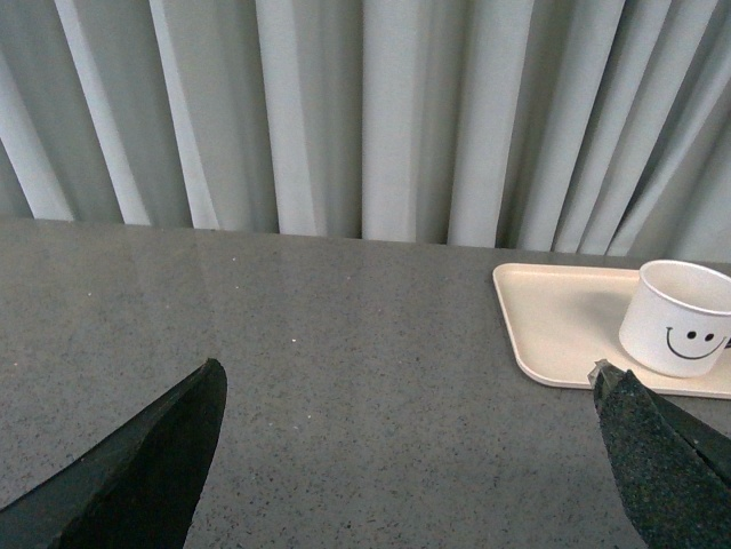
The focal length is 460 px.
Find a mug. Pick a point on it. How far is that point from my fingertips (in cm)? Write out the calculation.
Where the fingertips would meet: pixel (404, 377), depth ≈ 10.2 cm
Mug: pixel (676, 325), depth ≈ 40.2 cm
Forward = object depth - fingertip depth = 40.2 - 10.2 = 30.0 cm
Right of the fingertips ≈ 26.9 cm
Down from the fingertips ≈ 1.8 cm
Straight-line distance = √(forward² + right² + down²) = √(30.0² + 26.9² + 1.8²) = 40.3 cm
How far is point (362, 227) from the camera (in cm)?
71.0
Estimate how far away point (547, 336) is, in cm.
49.0
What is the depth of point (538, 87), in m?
0.574
